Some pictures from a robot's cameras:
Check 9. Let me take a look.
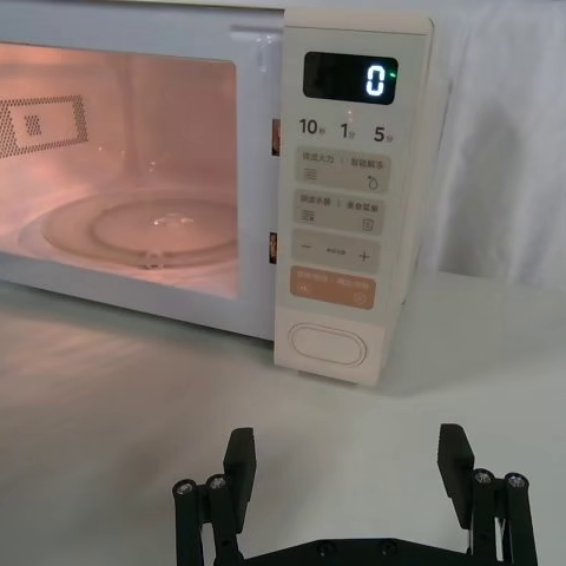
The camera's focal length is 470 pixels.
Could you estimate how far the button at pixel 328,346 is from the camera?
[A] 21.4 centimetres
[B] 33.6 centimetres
[B]
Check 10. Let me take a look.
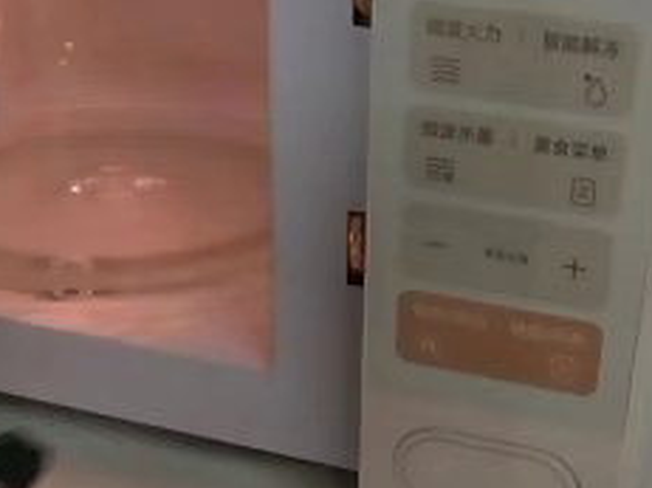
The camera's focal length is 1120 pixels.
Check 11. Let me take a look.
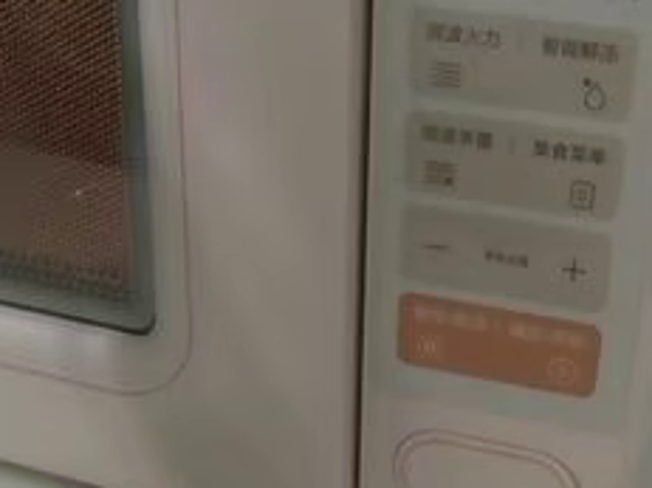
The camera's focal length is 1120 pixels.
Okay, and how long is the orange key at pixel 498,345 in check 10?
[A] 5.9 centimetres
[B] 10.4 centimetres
[A]
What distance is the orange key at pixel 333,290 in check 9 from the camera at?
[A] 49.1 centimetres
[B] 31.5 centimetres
[B]
